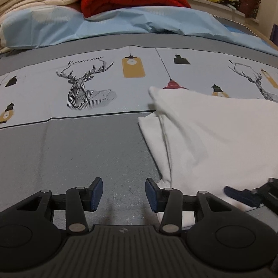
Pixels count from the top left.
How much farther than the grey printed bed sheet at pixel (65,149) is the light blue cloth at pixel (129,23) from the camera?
30.3 centimeters.
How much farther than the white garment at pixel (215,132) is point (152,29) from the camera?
28.7 centimeters.
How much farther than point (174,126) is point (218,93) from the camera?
8.7 centimeters.
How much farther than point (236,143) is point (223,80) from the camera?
14.2 centimeters.
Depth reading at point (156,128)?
31.9 centimeters.
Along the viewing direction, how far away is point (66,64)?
46.2 centimeters.
